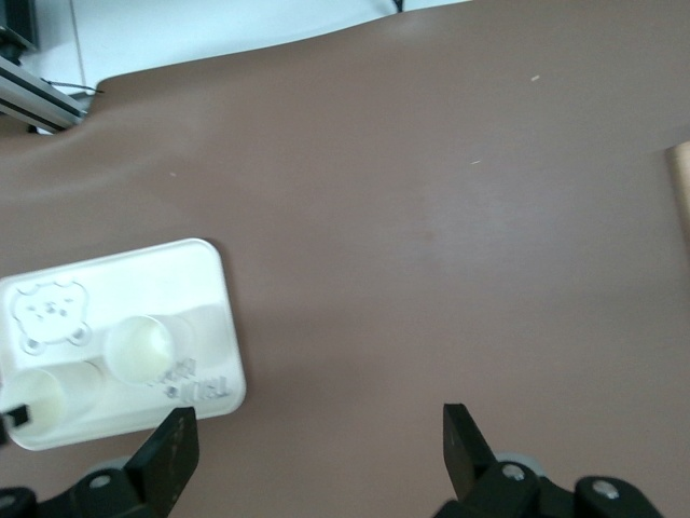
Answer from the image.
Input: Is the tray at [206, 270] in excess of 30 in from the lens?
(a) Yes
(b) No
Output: b
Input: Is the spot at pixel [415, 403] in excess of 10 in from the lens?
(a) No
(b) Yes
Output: b
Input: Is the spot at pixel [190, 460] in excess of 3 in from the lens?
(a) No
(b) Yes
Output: b
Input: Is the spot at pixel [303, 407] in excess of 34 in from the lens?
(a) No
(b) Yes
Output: a
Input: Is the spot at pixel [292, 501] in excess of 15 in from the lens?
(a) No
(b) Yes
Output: b
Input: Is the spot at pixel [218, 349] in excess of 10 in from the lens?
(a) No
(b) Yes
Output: b
